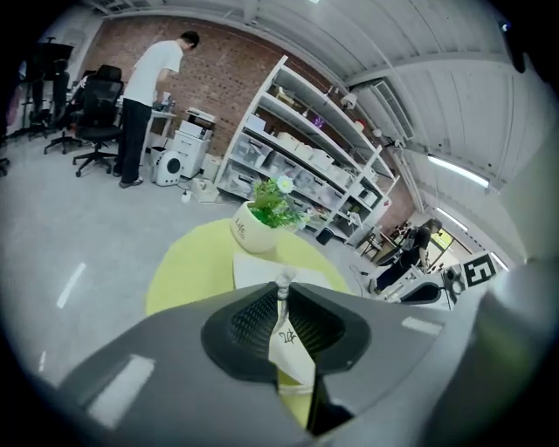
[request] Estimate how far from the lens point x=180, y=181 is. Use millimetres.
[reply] Roughly 1445 millimetres.
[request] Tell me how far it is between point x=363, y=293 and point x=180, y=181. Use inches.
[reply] Roughly 121.3 inches.
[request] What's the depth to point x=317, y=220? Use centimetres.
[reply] Roughly 211.2 centimetres.
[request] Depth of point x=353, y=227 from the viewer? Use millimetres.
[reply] Roughly 2875 millimetres.
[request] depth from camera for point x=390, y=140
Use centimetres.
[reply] Roughly 215.2 centimetres.
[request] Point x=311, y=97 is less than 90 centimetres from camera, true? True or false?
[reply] False.
